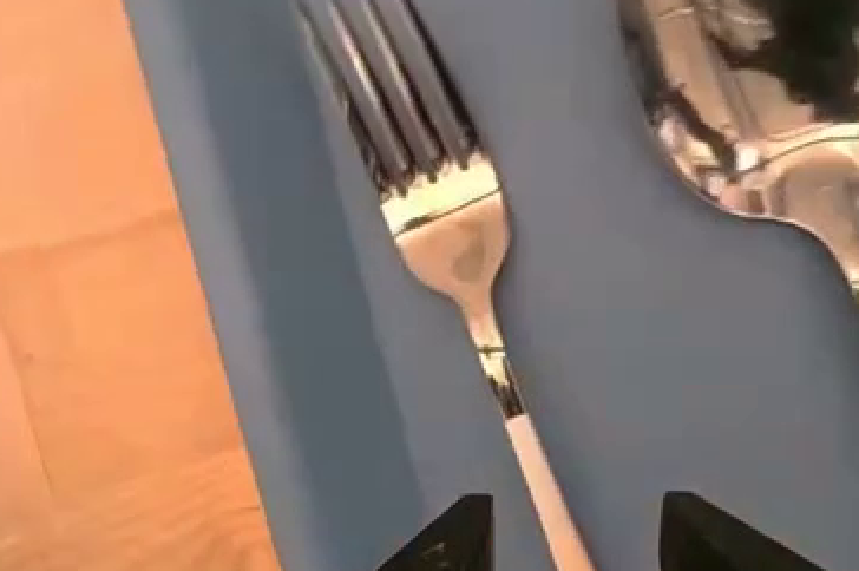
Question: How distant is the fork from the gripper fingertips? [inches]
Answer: Approximately 2.8 in.

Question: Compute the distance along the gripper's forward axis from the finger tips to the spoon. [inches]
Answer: Approximately 1.6 in.

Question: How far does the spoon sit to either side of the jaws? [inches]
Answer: 1.3 in right.

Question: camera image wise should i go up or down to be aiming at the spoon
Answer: Up.

